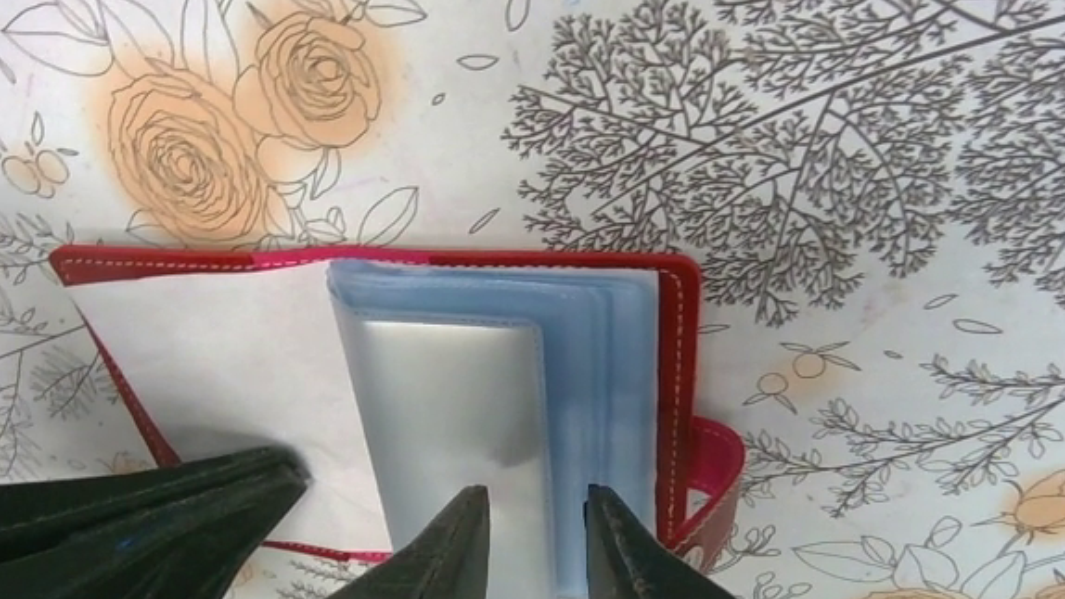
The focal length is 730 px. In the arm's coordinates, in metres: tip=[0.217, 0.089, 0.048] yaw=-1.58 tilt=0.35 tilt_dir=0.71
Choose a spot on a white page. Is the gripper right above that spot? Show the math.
White page: at (230, 358)
Where the gripper would land: (565, 423)
Gap right in the picture ≈ -0.087 m
Gap up in the picture ≈ 0.007 m
Picture right, in the arm's axes = (cos(yaw), sin(yaw)) = (cos(-1.58), sin(-1.58)) = (-0.009, -1.000)
Picture up, in the arm's axes = (-sin(yaw), cos(yaw)) = (1.000, -0.009)
Move = gap right × picture right + gap up × picture up = -0.087 × (-0.009, -1.000) + 0.007 × (1.000, -0.009) = (0.008, 0.087) m
Target = tip + move = (0.217, 0.089) + (0.008, 0.087) = (0.225, 0.176) m
Length of the move = √(0.008² + 0.087²) = 0.087 m
Lined up (within 0.02 m)? 0.087 ≥ 0.02, so no
